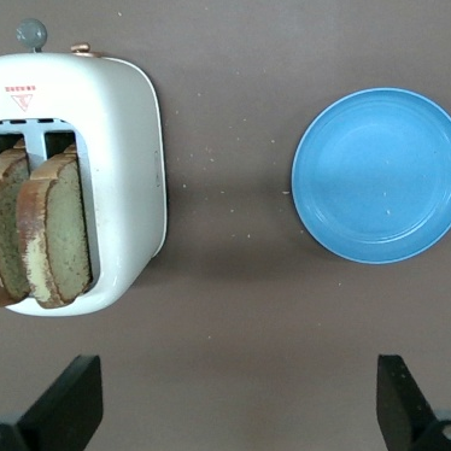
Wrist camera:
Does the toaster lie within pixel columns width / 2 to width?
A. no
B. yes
A
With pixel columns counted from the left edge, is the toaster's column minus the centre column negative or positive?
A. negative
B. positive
A
